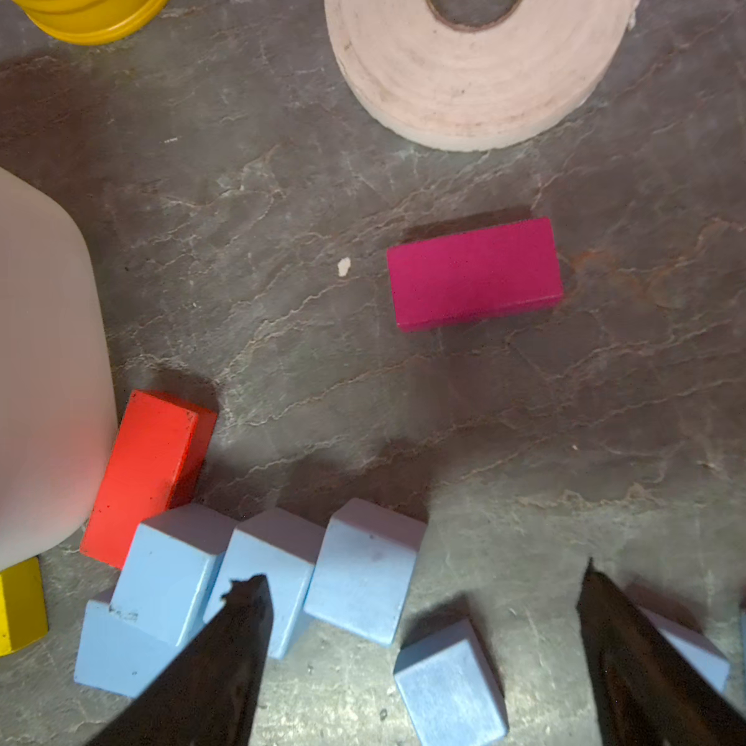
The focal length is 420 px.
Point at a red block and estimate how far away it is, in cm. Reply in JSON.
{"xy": [165, 431], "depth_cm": 15.8}
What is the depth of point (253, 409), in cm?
17.1
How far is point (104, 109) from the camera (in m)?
0.191
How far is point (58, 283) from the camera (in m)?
0.151
